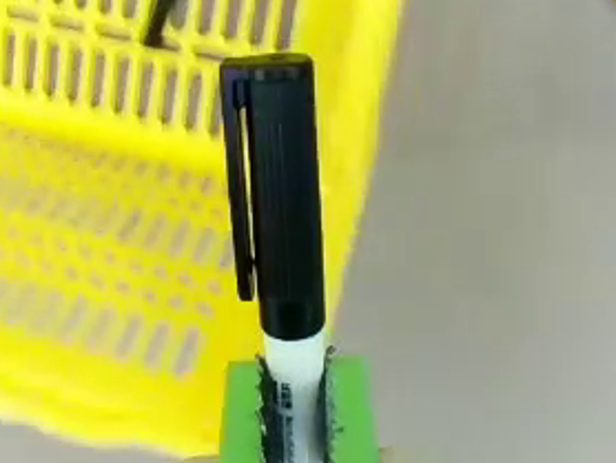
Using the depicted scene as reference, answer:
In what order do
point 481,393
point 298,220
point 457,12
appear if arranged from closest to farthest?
point 298,220 < point 457,12 < point 481,393

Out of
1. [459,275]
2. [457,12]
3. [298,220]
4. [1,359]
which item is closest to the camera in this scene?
[298,220]

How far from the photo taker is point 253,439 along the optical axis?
0.13m

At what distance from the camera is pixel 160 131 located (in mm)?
429

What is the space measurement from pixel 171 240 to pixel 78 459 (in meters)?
0.27

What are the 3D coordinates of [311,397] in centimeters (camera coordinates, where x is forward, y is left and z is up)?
(14.3, -0.1, -3.0)

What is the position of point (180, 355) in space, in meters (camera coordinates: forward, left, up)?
(0.310, 0.050, -0.049)

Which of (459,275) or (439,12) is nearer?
(439,12)

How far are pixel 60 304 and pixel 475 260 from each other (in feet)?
0.76

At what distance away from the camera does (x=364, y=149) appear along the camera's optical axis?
0.22 meters

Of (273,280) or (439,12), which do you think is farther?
(439,12)

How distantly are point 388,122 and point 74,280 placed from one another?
0.18 metres

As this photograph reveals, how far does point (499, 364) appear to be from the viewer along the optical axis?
0.47 meters

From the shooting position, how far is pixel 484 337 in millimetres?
466

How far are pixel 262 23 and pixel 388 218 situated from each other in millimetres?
127

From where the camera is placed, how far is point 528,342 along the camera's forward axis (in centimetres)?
46.3

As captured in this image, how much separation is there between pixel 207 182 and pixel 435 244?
0.430ft

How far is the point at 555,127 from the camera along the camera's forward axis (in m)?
0.41

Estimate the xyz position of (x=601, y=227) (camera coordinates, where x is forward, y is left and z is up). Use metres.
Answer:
(0.426, -0.163, 0.001)

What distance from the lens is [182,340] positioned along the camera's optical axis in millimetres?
318

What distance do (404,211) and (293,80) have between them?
0.32 meters

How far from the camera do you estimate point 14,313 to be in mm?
313

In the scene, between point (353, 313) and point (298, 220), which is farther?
point (353, 313)
